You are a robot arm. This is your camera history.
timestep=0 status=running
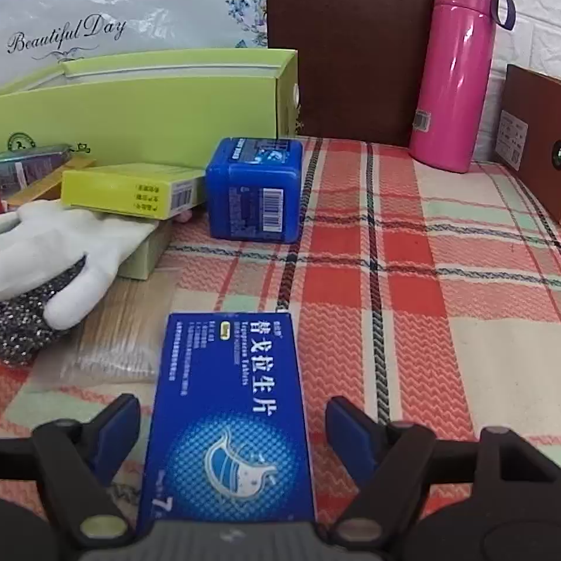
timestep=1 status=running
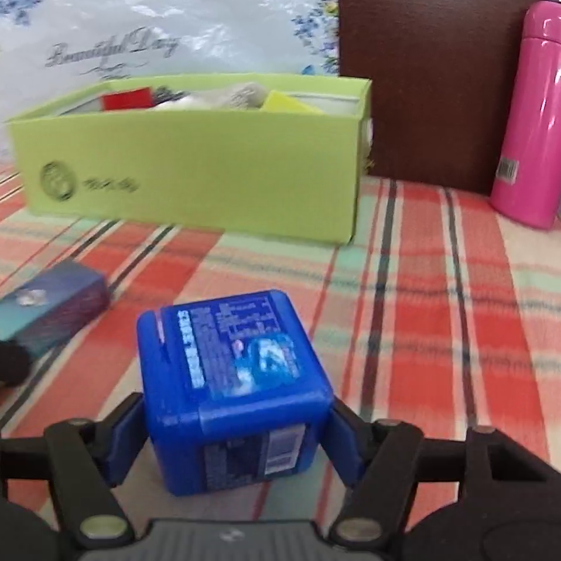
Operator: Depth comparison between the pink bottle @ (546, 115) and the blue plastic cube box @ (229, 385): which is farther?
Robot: The pink bottle.
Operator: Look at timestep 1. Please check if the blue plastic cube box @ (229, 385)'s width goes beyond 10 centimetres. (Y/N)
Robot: N.
